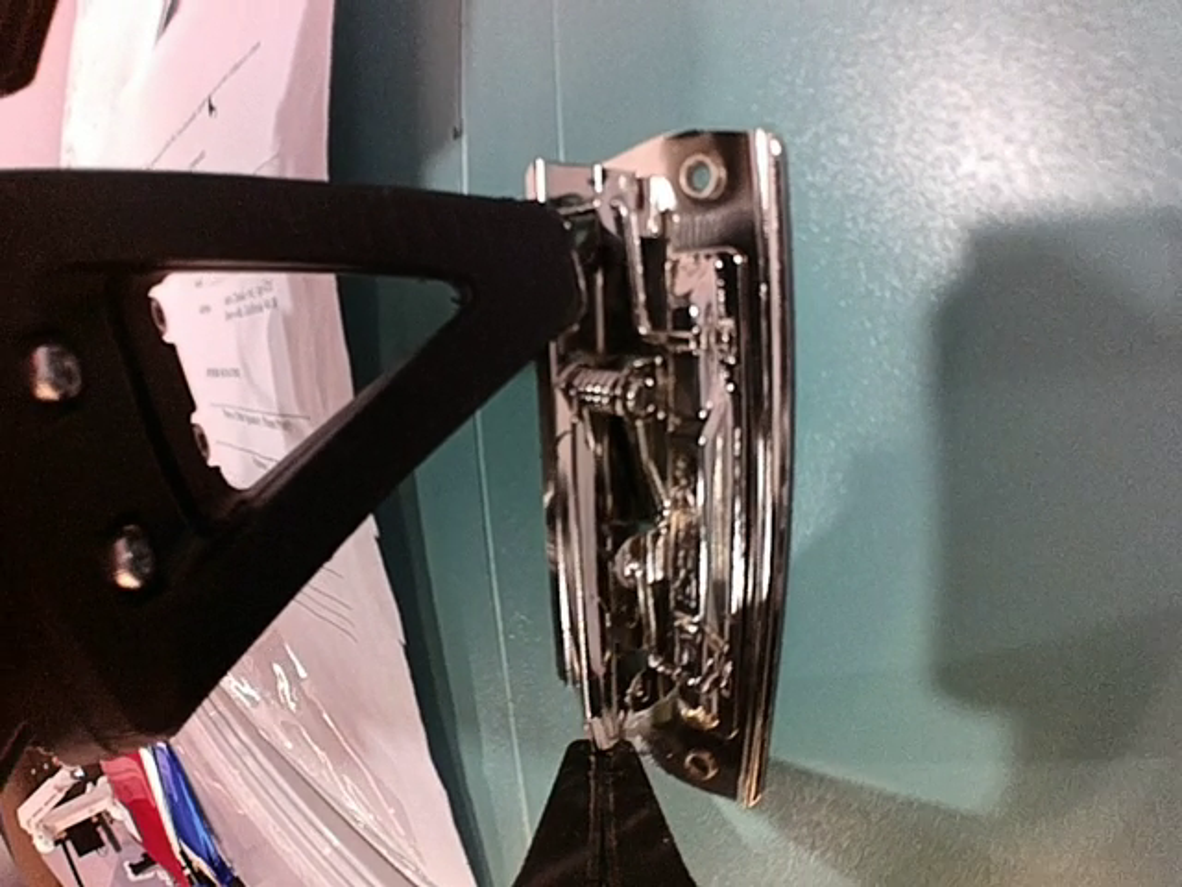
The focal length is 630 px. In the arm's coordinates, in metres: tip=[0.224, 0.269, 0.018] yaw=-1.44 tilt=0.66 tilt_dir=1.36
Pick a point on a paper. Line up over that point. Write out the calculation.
Paper: at (228, 93)
Spot straight below the gripper: (633, 735)
Gap right in the image ≈ -0.134 m
Gap up in the image ≈ 0.142 m
Image right, in the arm's axes = (cos(yaw), sin(yaw)) = (cos(-1.44), sin(-1.44)) = (0.130, -0.991)
Image up, in the arm's axes = (-sin(yaw), cos(yaw)) = (0.991, 0.130)
Move = gap right · image right + gap up · image up = -0.134 · (0.130, -0.991) + 0.142 · (0.991, 0.130) = (0.123, 0.151) m
New position = tip + move = (0.224, 0.269) + (0.123, 0.151) = (0.347, 0.420) m
Length of the move = √(0.123² + 0.151²) = 0.195 m
Lined up before the move (within 0.02 m)? 0.195 ≥ 0.02, so no
